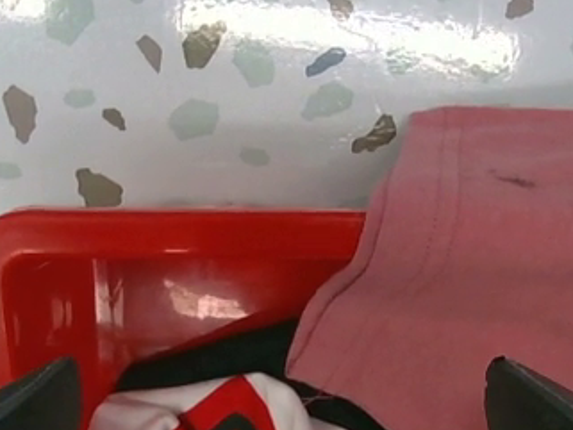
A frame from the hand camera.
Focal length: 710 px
Q1. Pixel column 327, row 314 vs pixel column 468, row 273, which is nearer the lens?
A1. pixel column 468, row 273

Q2. Let me know the depth of pixel column 391, row 34. Use millimeters.
A2. 271

Q3. At what distance from the camera does pixel column 354, row 404 appear? Use millimeters.
A3. 271

Q4. Say the depth of pixel column 447, row 425. Use millimeters.
A4. 258

Q5. Quick one: depth of pixel column 418, row 95? Use millimeters.
A5. 275

